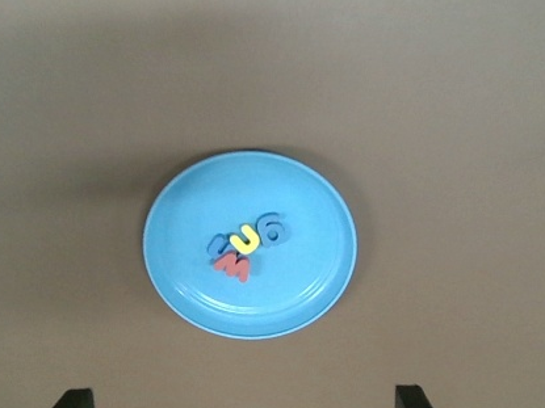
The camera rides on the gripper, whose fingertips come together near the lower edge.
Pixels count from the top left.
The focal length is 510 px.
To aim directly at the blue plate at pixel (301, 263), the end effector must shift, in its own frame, down.
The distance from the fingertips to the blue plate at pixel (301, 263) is 13.6 in.
